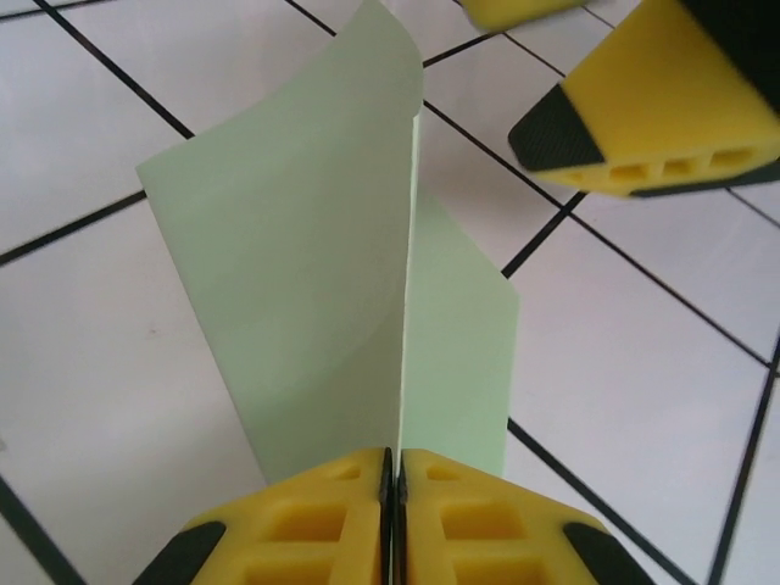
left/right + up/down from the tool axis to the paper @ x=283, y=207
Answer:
3.8 cm left, 2.6 cm up.
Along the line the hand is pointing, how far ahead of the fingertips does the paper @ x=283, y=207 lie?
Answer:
About 9.1 cm.
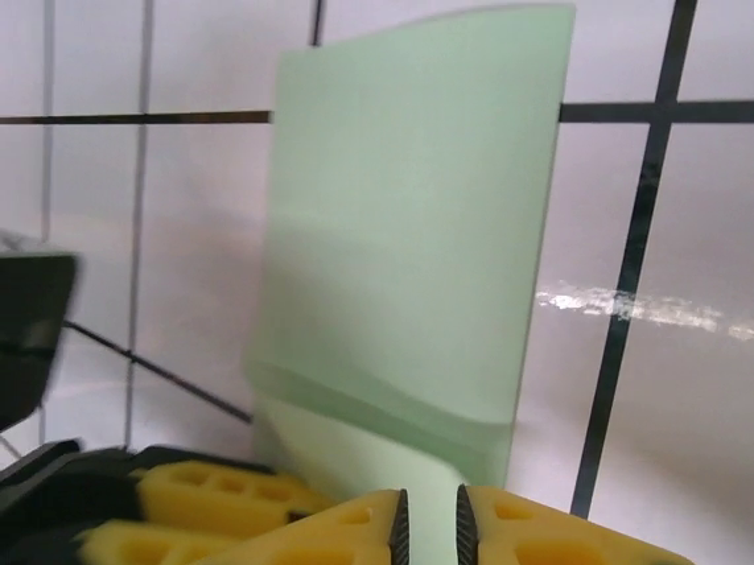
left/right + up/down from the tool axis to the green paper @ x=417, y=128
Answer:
0.3 cm left, 5.8 cm up.
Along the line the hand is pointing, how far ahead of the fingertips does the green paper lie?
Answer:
About 7.1 cm.
